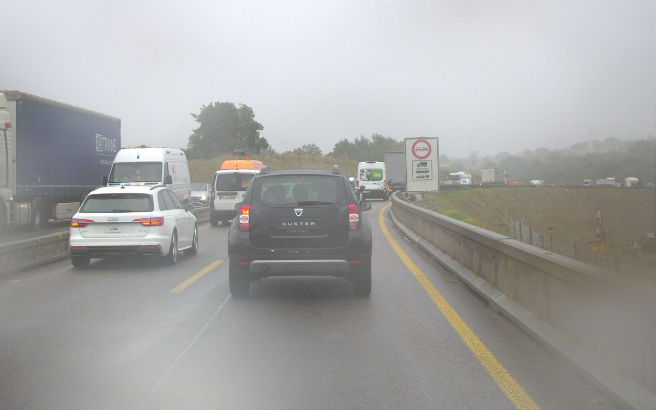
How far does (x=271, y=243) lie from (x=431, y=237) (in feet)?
33.8

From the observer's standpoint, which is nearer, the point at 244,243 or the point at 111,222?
the point at 244,243

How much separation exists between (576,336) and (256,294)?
18.7ft

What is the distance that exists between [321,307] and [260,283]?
0.79 m

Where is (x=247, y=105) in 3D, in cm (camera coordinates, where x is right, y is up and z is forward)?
(-93, 113, 1398)

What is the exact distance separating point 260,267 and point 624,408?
7142mm

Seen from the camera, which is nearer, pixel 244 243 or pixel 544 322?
pixel 544 322

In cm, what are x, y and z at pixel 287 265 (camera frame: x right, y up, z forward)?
(-46, -77, 1398)

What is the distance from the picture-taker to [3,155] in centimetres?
3144

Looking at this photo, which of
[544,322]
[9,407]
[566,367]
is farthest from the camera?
[544,322]

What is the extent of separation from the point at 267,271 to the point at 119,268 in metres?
5.90

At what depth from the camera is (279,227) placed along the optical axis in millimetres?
13962

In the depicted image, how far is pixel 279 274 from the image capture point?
1416 centimetres

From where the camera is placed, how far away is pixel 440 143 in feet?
141

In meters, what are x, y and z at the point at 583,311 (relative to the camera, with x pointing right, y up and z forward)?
(1.98, -0.85, 9.03)

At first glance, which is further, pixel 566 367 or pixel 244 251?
pixel 244 251

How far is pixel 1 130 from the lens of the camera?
31467 mm

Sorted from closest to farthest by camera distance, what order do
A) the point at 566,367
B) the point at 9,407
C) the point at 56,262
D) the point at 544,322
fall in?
the point at 9,407 < the point at 566,367 < the point at 544,322 < the point at 56,262

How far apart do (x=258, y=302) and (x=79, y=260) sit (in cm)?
627

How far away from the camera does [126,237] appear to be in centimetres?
1940

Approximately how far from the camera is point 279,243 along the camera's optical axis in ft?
45.9

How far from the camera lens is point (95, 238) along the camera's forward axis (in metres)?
19.5

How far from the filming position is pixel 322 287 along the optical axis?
1409 centimetres
